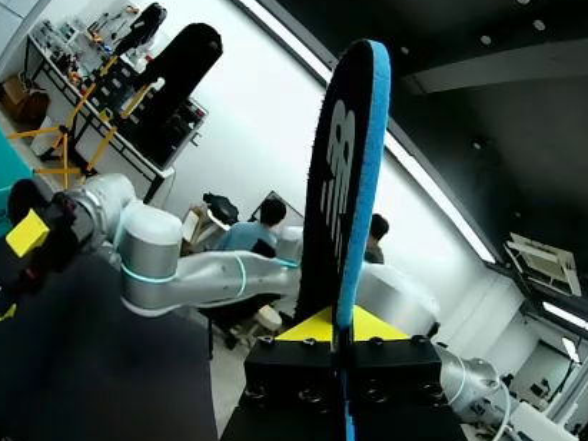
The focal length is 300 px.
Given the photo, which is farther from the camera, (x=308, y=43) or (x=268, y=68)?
(x=268, y=68)

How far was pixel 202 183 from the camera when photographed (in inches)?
121.40

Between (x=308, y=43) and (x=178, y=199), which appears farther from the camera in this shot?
(x=178, y=199)

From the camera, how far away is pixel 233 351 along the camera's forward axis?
2.461 m

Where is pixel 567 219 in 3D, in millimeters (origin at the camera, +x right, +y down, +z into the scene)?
(3390, 88, 2653)

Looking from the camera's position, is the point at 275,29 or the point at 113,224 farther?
the point at 275,29

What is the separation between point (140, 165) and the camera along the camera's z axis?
2.911 m

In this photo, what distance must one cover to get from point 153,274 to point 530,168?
12.259 ft

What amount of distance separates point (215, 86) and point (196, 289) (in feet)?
9.452

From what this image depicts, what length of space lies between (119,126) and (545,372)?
7.445m

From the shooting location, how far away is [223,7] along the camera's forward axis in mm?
2679

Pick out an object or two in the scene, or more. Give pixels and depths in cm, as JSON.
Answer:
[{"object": "insole", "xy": [342, 272], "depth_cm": 10.0}]

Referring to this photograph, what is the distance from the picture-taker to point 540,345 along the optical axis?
410.9 centimetres

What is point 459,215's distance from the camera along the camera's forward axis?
11.515 ft

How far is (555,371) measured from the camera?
3.525 m

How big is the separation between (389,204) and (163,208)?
2.662 metres

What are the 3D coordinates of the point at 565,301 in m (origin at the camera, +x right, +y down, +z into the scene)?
(4.127, 1.436, 3.179)

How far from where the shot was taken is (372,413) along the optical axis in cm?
6.5
